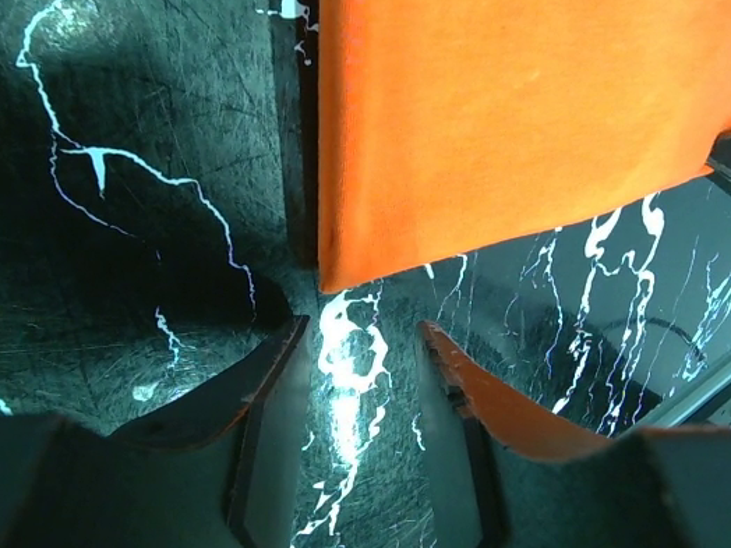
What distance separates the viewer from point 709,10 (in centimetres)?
18.7

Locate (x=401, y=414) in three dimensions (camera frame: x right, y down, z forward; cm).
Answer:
(1.3, 5.2, 20.4)

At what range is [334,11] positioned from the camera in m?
0.112

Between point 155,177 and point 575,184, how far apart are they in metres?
0.137

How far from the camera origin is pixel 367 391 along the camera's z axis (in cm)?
18.6

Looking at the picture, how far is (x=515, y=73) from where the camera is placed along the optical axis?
0.144 metres

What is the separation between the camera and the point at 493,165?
15.5 cm

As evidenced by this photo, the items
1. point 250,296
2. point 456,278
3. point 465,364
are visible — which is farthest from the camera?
point 456,278

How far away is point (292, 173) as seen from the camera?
132 millimetres

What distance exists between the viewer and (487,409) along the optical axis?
0.288 ft

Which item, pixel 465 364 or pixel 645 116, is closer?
pixel 465 364

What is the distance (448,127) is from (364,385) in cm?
9.0

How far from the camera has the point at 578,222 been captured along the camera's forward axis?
218 mm

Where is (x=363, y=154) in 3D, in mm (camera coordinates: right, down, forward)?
(0, -28, 128)

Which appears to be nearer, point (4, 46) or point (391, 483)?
point (4, 46)

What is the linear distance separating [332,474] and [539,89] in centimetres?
14.4

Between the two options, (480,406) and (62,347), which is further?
(62,347)

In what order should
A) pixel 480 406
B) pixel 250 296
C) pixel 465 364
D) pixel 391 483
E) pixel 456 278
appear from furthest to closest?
pixel 391 483 → pixel 456 278 → pixel 250 296 → pixel 465 364 → pixel 480 406

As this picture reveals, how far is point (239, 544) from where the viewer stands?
0.076m

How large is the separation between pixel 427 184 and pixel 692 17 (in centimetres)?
12.2

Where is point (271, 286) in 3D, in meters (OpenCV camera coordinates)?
(-0.025, 0.003, 0.143)

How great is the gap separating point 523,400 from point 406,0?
0.086 meters

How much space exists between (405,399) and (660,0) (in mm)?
158
